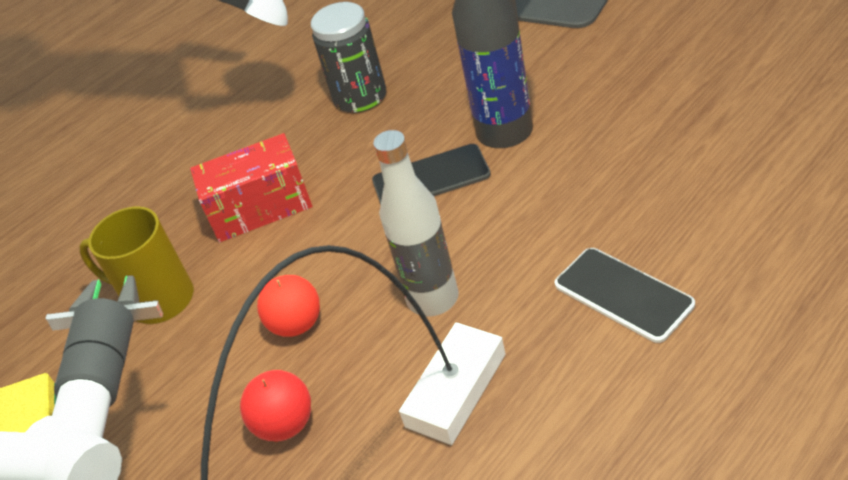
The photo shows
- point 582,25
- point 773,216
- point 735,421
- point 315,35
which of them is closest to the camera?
point 735,421

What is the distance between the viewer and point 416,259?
1.041m

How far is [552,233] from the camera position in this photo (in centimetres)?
115.9

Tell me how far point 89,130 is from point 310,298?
22.99 inches

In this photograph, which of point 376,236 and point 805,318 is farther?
point 376,236

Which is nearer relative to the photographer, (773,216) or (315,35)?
(773,216)

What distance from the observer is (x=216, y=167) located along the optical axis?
1241 mm

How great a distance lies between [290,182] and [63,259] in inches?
12.65

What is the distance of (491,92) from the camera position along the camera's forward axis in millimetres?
1216

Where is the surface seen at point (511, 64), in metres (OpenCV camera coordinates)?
(0.105, -0.210, 1.195)

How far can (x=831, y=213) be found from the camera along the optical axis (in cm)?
110.0

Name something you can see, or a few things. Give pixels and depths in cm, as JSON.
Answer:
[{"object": "bottle", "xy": [414, 229], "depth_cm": 101.0}, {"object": "box", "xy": [250, 187], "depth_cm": 121.6}]

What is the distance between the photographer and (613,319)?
105.2 cm

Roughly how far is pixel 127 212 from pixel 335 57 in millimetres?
348

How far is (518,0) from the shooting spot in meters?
1.490

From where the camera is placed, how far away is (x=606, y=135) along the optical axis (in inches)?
49.57

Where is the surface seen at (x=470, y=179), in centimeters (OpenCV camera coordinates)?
(5.8, -7.5, 123.8)

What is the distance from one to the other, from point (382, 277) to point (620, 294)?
275 mm
